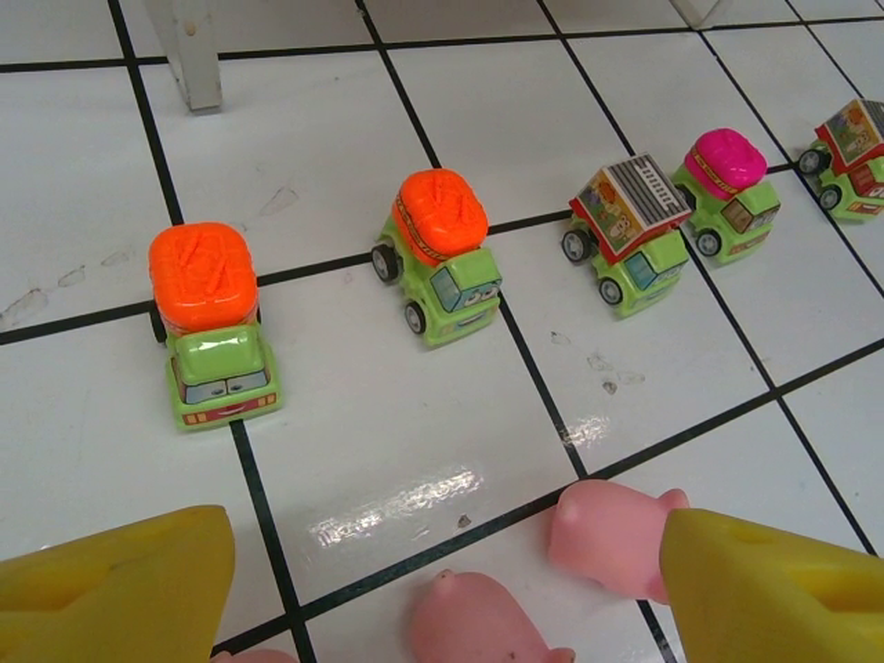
If I exchange the positions of the grey roof at <647, 191> and the white shelf leg at <187, 49>, which way does the grey roof at <647, 191> travel in this photo, left or right?
Left.
Which of the white shelf leg at <187, 49> or the grey roof at <647, 191> survives longer if the picture is cropped upward from its bottom?
The white shelf leg.
For someone facing the camera, would it be right to tell them the grey roof at <647, 191> is on their right compared to the white shelf leg at <187, 49>?
No.
